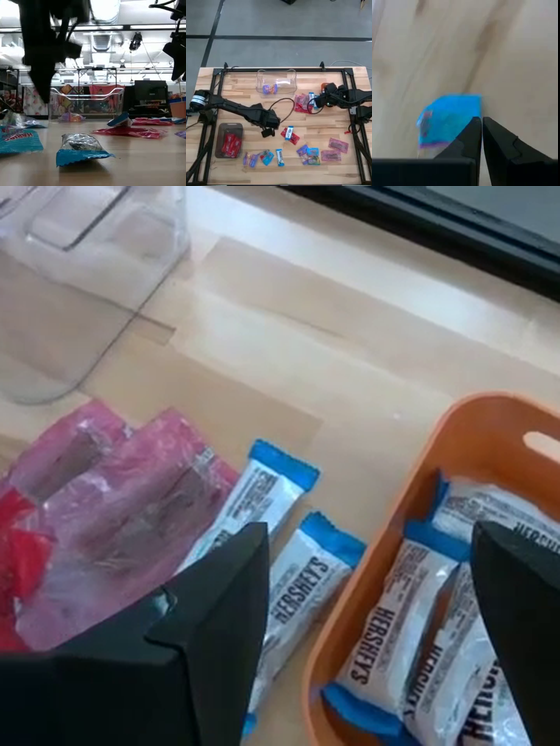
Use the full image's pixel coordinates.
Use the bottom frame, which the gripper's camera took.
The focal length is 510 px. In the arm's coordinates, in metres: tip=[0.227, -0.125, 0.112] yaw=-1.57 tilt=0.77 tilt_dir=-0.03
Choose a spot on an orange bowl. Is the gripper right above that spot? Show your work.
Orange bowl: at (549, 482)
Where the gripper would land: (360, 603)
Offset right in the image ≈ 0.089 m
Offset up in the image ≈ 0.057 m
Image right, in the arm's axes = (cos(yaw), sin(yaw)) = (cos(-1.57), sin(-1.57)) = (0.001, -1.000)
Image up, in the arm's axes = (-sin(yaw), cos(yaw)) = (1.000, 0.001)
Move = offset right × image right + offset up × image up = 0.089 × (0.001, -1.000) + 0.057 × (1.000, 0.001) = (0.057, -0.089) m
Goal = tip + move = (0.227, -0.125) + (0.057, -0.089) = (0.284, -0.214) m
Distance to move = √(0.057² + (-0.089)²) = 0.106 m
Lined up (within 0.02 m)? 0.106 ≥ 0.02, so no
